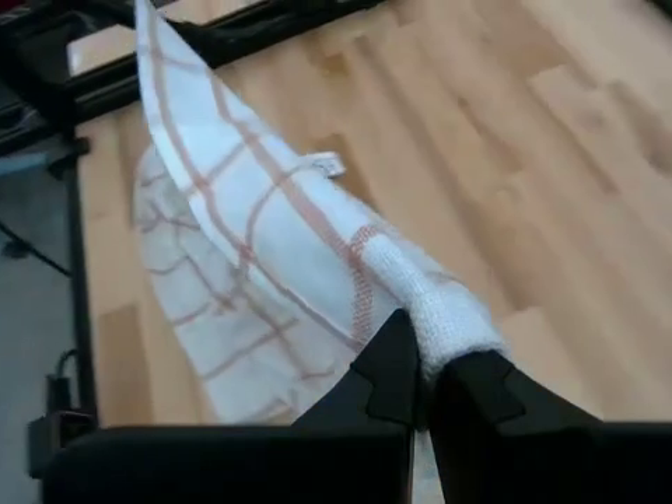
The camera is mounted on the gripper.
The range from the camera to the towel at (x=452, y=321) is 0.089 m.
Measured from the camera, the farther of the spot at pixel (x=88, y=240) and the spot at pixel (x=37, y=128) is the spot at pixel (x=37, y=128).
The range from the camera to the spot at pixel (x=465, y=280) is 0.416 m.
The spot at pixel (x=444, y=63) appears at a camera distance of 0.563 m.
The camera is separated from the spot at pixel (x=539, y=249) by 0.414 m.
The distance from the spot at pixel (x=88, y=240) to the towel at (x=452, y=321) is 0.555 m.
